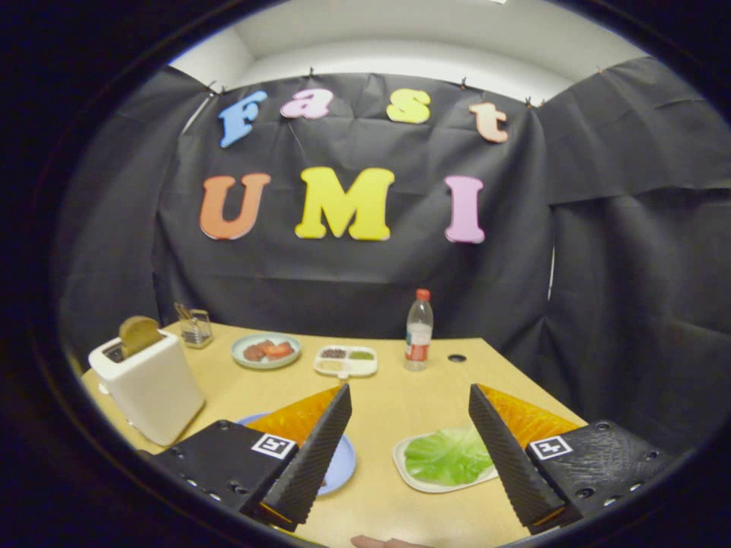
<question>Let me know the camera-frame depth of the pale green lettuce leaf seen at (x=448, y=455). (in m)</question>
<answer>0.245m</answer>
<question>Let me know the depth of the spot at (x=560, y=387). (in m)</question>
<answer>0.615m</answer>
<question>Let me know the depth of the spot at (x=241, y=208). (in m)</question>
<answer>0.880m</answer>
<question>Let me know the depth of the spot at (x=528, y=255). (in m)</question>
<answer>0.815m</answer>
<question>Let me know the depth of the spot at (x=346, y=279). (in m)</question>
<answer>0.901m</answer>
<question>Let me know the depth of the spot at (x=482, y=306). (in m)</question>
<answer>0.892m</answer>
